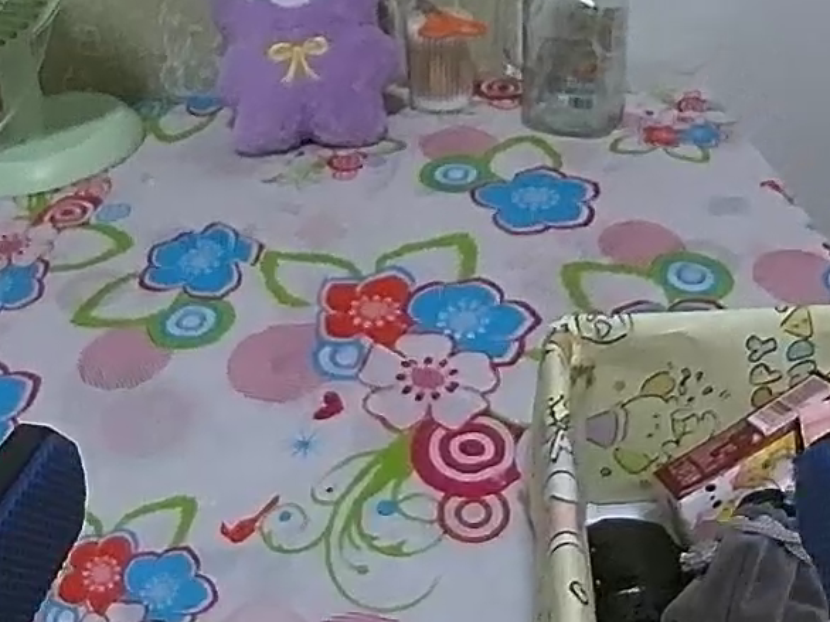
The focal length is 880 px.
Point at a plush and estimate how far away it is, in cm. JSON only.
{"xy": [315, 57], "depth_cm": 64.4}
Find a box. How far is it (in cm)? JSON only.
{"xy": [629, 390], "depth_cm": 29.6}
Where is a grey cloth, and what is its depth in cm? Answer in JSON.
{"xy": [747, 619], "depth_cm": 21.5}
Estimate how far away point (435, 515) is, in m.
0.343
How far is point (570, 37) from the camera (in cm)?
64.0
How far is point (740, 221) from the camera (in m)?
0.544
